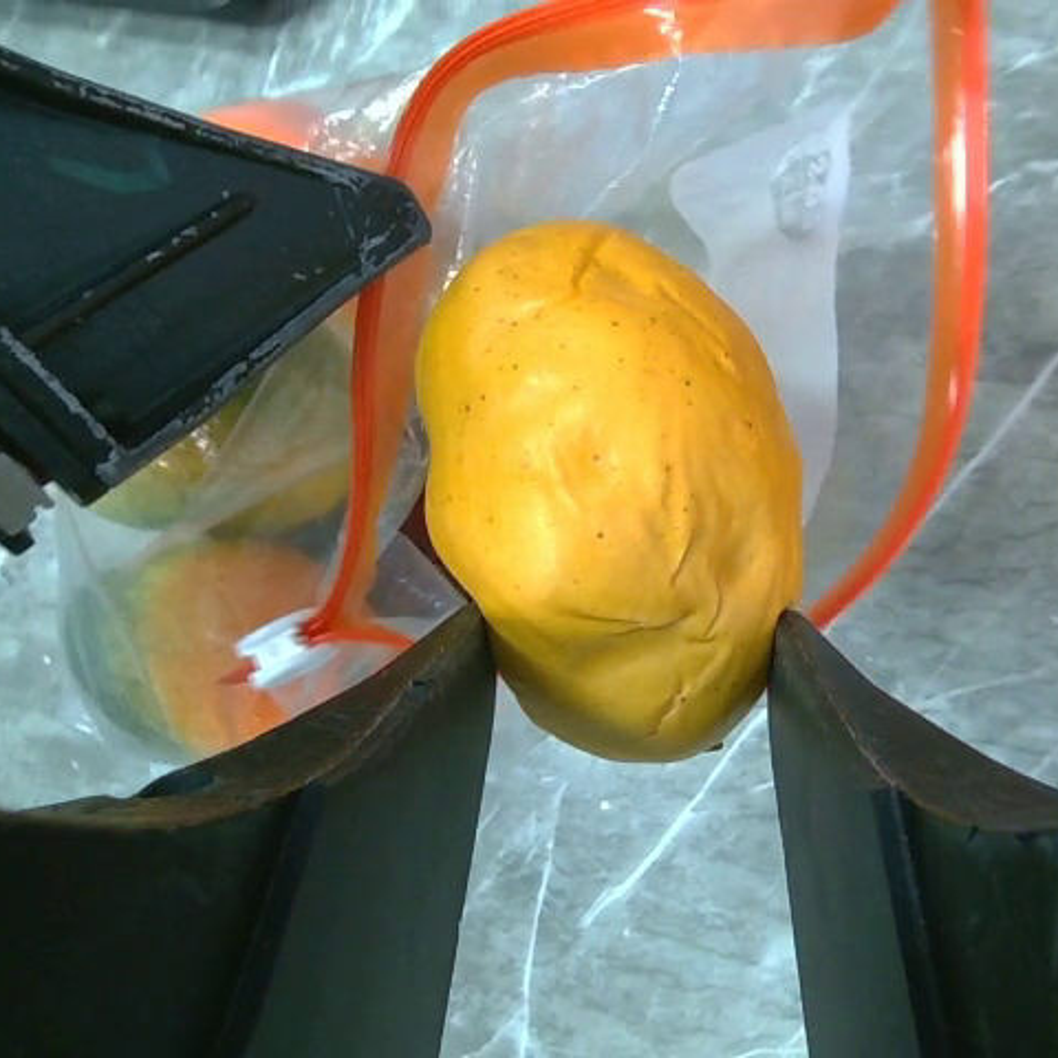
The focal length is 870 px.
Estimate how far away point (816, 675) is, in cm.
11.0
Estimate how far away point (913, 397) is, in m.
0.270
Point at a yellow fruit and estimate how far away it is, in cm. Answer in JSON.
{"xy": [611, 505], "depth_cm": 12.1}
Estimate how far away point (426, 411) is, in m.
0.137
